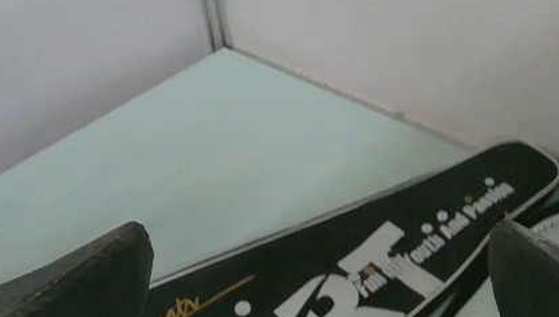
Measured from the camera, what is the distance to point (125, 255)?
13.4cm

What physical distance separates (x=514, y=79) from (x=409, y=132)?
0.166 m

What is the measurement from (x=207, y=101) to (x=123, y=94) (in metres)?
0.158

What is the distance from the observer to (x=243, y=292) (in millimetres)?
604

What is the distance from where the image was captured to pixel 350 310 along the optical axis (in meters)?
0.570

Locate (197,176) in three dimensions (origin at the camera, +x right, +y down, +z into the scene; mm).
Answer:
(-107, 24, 770)

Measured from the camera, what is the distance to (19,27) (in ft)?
2.641

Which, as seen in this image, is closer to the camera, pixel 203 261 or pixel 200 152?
pixel 203 261

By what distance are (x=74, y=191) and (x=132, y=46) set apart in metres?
0.282

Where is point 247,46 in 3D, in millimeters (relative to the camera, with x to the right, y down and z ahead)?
(-55, -195, 1017)

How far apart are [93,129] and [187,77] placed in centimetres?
18.0

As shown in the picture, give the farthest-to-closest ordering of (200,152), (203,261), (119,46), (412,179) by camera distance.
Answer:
(119,46)
(200,152)
(412,179)
(203,261)

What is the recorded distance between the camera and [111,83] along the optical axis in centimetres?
94.3

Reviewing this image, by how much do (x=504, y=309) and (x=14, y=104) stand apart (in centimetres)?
83.5

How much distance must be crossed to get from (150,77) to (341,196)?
445mm

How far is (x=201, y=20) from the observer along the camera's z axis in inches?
40.34

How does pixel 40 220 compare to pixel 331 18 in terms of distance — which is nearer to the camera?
pixel 40 220

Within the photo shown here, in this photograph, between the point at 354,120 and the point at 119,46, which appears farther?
the point at 119,46

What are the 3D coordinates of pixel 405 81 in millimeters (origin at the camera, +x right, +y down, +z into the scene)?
(177, -108, 803)

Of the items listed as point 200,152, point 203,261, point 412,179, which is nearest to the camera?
point 203,261

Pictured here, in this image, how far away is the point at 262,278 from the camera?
0.615 meters

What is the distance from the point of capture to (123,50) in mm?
935

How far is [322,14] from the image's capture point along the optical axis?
0.851 metres
